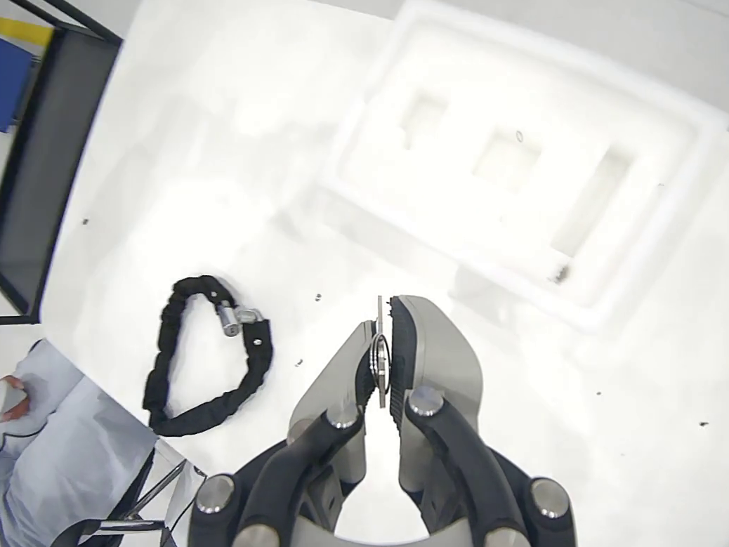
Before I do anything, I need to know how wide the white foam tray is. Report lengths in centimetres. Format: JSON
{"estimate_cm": 19.9}
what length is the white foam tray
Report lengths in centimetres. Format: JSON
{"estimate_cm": 30.0}
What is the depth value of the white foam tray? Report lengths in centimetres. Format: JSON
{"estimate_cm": 28.5}
